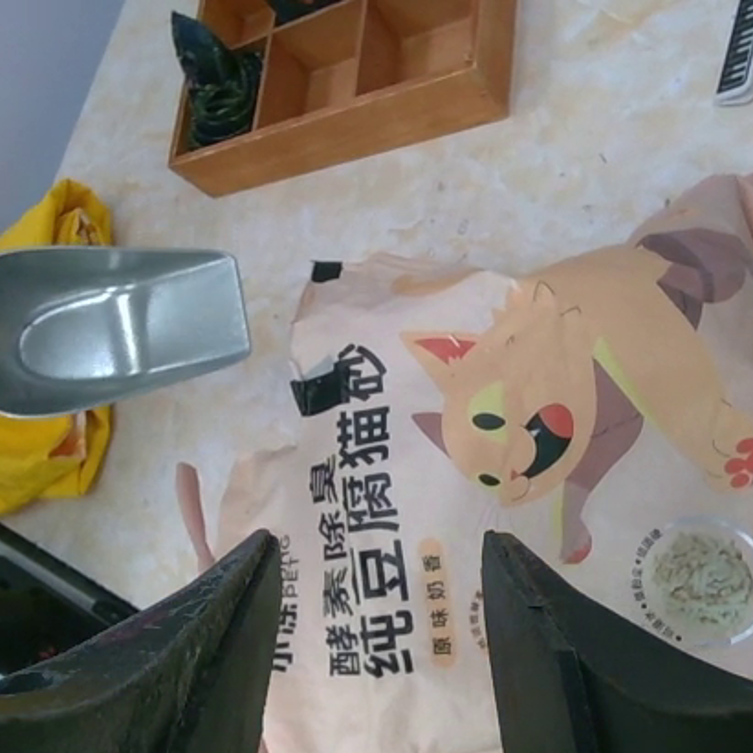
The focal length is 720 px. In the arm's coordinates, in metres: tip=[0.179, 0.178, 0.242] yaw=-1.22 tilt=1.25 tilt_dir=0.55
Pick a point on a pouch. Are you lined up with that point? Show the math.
Pouch: pixel (550, 513)
Going straight down, the gripper lands at: (642, 622)
Gap right in the image ~ -0.017 m
Gap up in the image ~ 0.040 m
Image right, in the arm's axes = (cos(yaw), sin(yaw)) = (cos(-1.22), sin(-1.22)) = (0.344, -0.939)
Image up, in the arm's axes = (-sin(yaw), cos(yaw)) = (0.939, 0.344)
Move = gap right * image right + gap up * image up = -0.017 * (0.344, -0.939) + 0.040 * (0.939, 0.344) = (0.032, 0.030) m
Target = tip + move = (0.179, 0.178) + (0.032, 0.030) = (0.211, 0.208) m
Distance to move = sqrt(0.032**2 + 0.030**2) = 0.044 m
Lined up (within 0.02 m)? 0.044 >= 0.02, so no
